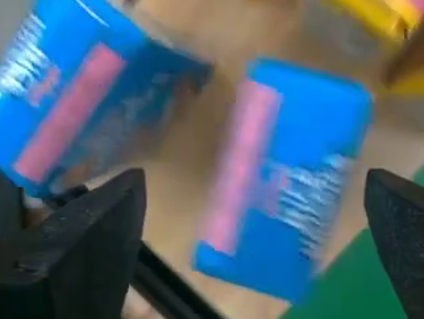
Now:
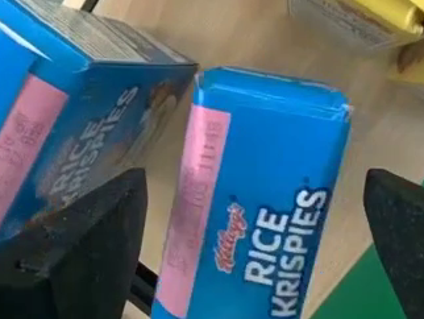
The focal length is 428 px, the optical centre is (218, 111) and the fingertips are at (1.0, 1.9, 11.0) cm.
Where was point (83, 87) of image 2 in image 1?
[137, 59]
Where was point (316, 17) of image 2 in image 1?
[323, 29]
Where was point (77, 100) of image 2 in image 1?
[131, 69]
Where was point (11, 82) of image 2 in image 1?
[82, 46]
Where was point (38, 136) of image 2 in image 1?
[98, 92]
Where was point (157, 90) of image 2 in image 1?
[182, 81]
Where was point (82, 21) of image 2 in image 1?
[133, 12]
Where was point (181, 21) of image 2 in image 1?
[202, 31]
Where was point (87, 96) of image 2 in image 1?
[138, 69]
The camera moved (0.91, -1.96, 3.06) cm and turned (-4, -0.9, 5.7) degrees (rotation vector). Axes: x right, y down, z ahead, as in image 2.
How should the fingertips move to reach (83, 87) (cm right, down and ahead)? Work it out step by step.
In image 1: (137, 59)
Lens distortion: small
With the camera's turn undone = (137, 59) rotated by (4, 0.9, -5.7) degrees = (137, 37)
Parallax in x = 137 - 83 = 54 px
Pixels from centre = 137 - 218 = -81 px
Depth = (focal length * move right - pixels from centre * move ahead) / parallax = (428 * 0.91 - (-81) * 3.06) / 54 = (389.48 - (-247.86)) / 54 = 637.34 / 54 = 11.8 cm
Right of the camera = (x - centre x) * depth / focal length = (83 - 218) * 11.8 / 428 = -3.7 cm
Down from the camera = (y - centre y) * depth / focal length = (87 - 111) * 11.8 / 428 = -0.7 cm
From the fingertips = (right, down, depth) - fingertips = (-3.7, -0.7, 11.8) - (1.0, 1.9, 11.0) = (-4.7, -2.6, 0.8) cm
Would closing now pinch that exact spot? no
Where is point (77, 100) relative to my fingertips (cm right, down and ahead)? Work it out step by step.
In image 1: (131, 69)
Lens distortion: small
With the camera's turn undone = (131, 69) rotated by (4, 0.9, -5.7) degrees = (132, 47)
Parallax in x = 132 - 77 = 55 px
Pixels from centre = 132 - 218 = -86 px
Depth = (focal length * move right - pixels from centre * move ahead) / parallax = (428 * 0.91 - (-86) * 3.06) / 55 = (389.48 - (-263.16)) / 55 = 652.64 / 55 = 11.9 cm
Right of the camera = (x - centre x) * depth / focal length = (77 - 218) * 11.9 / 428 = -3.9 cm
Down from the camera = (y - centre y) * depth / focal length = (100 - 111) * 11.9 / 428 = -0.3 cm
From the fingertips = (right, down, depth) - fingertips = (-3.9, -0.3, 11.9) - (1.0, 1.9, 11.0) = (-4.9, -2.2, 0.9) cm
Would closing now pinch that exact spot? no
